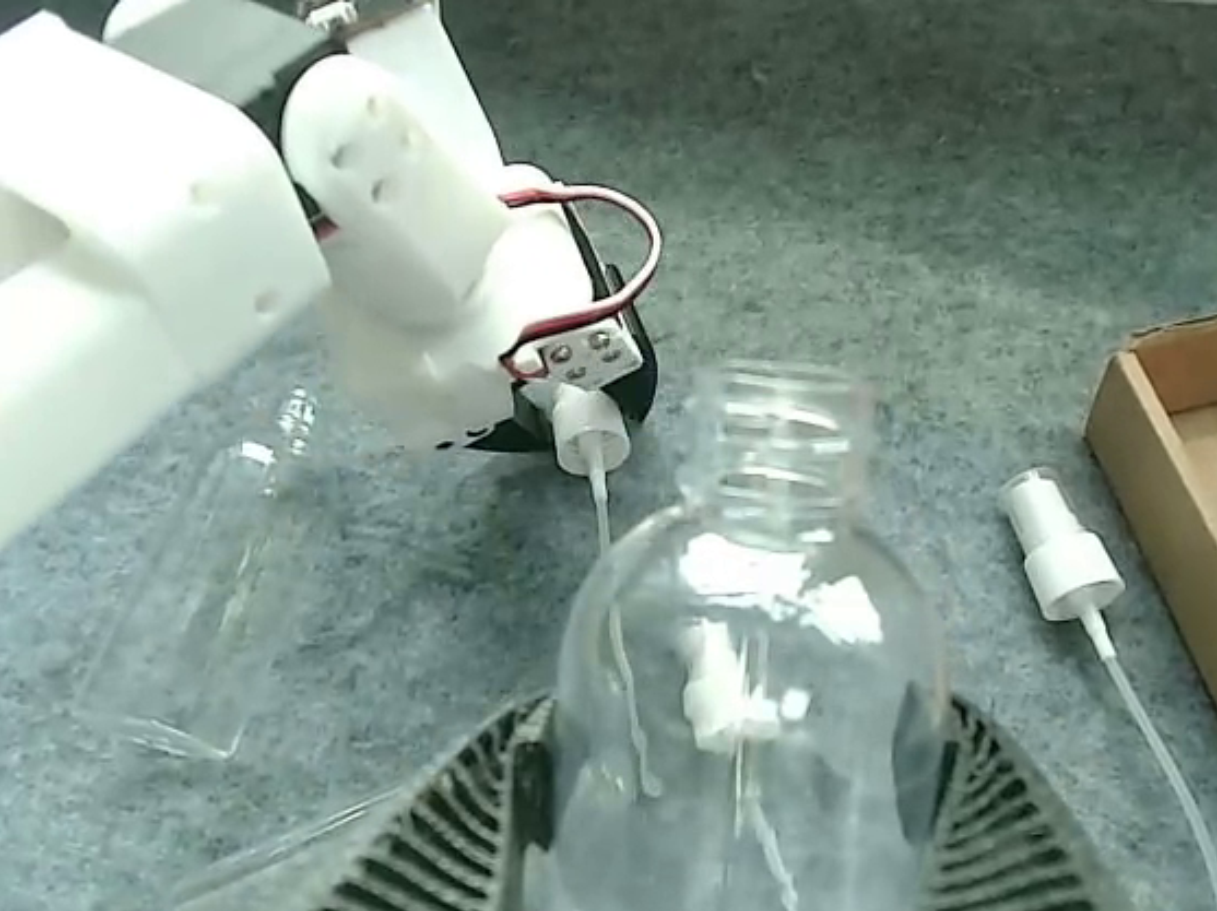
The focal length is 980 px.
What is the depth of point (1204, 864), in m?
0.25
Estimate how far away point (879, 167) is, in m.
0.37
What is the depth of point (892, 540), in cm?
29.9
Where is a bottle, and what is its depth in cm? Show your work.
Location: (175, 682)
Endpoints: (146, 745), (316, 405)
Span in the image = sqrt((316 - 146)**2 + (745 - 405)**2) = 380 px
True span ~ 11.9 cm
Depth = focal length * true span / span in the image = 980 * 11.9 / 380 = 30.7 cm
